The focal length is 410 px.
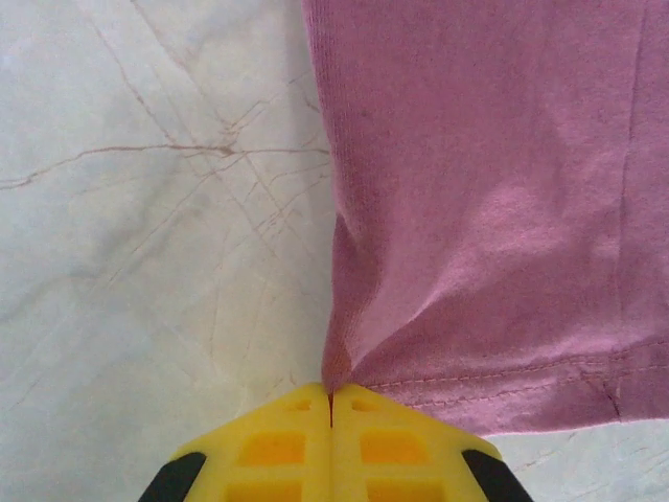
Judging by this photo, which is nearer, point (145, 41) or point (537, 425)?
point (145, 41)

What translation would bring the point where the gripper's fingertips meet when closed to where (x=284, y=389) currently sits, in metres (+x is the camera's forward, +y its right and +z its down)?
(0.003, -0.011, -0.003)

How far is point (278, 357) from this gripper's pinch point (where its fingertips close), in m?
0.017

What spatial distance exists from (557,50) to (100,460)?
0.135 metres

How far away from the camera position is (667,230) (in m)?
0.114

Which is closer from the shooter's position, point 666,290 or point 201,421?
point 201,421

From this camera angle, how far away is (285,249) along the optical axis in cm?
8.8

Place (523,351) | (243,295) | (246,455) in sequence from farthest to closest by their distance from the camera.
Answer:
(523,351)
(243,295)
(246,455)

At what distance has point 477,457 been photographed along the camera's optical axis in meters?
0.061

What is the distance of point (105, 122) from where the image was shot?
0.073m

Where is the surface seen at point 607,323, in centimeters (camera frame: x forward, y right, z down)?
(11.4, 7.8, 2.0)

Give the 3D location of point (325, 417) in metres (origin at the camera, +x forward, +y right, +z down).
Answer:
(0.074, -0.001, 0.030)

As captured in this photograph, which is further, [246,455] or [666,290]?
[666,290]

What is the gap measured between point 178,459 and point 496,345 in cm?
8.0

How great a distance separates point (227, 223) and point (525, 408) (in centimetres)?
9.4

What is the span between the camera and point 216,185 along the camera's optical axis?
81mm

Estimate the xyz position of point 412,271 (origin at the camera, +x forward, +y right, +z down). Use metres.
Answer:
(0.094, 0.019, 0.004)

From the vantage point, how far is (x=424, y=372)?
10.1 centimetres

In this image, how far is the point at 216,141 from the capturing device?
0.079 metres

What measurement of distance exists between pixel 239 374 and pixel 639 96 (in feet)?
0.380

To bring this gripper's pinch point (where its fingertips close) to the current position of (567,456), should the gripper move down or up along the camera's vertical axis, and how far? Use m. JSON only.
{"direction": "down", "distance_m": 0.031}

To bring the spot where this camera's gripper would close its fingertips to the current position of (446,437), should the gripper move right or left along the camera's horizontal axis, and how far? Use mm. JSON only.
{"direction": "right", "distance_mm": 19}

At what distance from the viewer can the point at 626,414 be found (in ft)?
0.394

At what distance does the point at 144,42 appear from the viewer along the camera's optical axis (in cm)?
7.2

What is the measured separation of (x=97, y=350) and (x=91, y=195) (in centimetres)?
3.1

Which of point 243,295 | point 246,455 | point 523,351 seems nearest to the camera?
point 246,455
